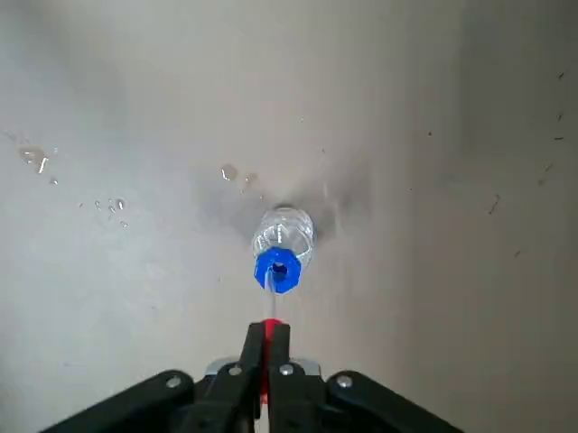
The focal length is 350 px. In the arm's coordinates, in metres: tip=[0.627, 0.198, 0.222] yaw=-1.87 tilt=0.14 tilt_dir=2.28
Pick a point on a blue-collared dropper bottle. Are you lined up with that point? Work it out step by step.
Blue-collared dropper bottle: pixel (284, 242)
Spot straight below the gripper: (290, 255)
Gap right in the picture ≈ -0.006 m
Gap up in the picture ≈ 0.006 m
Picture right, in the arm's axes = (cos(yaw), sin(yaw)) = (cos(-1.87), sin(-1.87)) = (-0.295, -0.956)
Picture up, in the arm's axes = (-sin(yaw), cos(yaw)) = (0.956, -0.295)
Move = gap right * picture right + gap up * picture up = -0.006 * (-0.295, -0.956) + 0.006 * (0.956, -0.295) = (0.008, 0.004) m
New position = tip + move = (0.627, 0.198) + (0.008, 0.004) = (0.635, 0.202) m
Distance to move = sqrt(0.008^2 + 0.004^2) = 0.009 m
Lined up (within 0.02 m)? 0.009 < 0.02, so yes
